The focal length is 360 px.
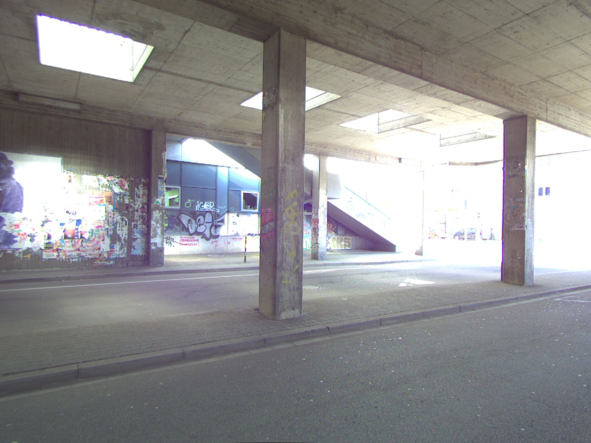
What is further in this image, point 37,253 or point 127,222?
point 127,222

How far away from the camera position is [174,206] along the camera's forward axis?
16022 millimetres

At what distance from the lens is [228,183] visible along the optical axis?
1760cm

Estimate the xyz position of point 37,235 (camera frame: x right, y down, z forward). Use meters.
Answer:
(-7.62, 0.40, 10.34)

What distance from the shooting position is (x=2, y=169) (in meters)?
9.85

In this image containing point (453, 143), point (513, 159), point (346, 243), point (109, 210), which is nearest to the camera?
point (513, 159)

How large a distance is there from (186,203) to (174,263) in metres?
4.45

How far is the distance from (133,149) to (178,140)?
172 inches

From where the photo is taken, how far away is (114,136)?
11.5 m

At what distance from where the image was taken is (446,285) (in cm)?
840

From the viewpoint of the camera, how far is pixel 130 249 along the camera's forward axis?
11767 millimetres

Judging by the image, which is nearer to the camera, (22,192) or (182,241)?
(22,192)

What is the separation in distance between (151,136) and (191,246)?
5.95 metres

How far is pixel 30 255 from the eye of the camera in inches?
403

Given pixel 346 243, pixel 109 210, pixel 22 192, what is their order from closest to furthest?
pixel 22 192
pixel 109 210
pixel 346 243

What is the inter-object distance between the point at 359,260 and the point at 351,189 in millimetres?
4856

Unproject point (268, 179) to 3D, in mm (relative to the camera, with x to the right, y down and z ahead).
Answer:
(-403, -587, 5316)

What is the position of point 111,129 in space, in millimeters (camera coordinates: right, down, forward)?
(-5938, -2874, 11453)

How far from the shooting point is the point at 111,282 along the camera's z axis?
8701mm

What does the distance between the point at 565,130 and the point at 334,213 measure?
1127cm

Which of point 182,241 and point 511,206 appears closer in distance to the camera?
point 511,206

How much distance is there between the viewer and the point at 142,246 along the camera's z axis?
39.4ft

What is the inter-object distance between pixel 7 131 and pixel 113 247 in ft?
14.1
